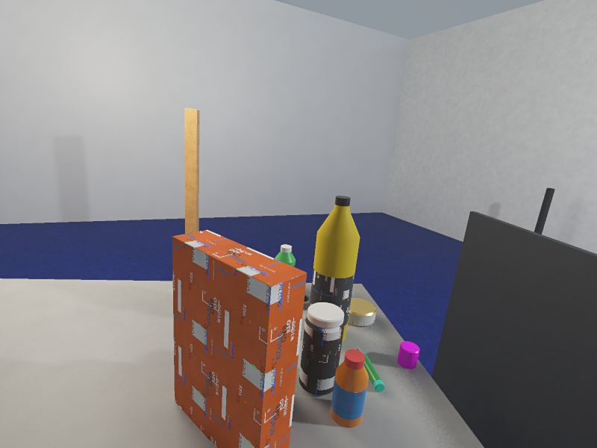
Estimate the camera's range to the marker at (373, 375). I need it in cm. 58.6 cm
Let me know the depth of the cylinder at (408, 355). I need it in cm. 62.7 cm
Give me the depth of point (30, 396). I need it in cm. 49.7 cm
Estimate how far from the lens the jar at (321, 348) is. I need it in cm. 52.0 cm
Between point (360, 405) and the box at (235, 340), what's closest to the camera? the box at (235, 340)
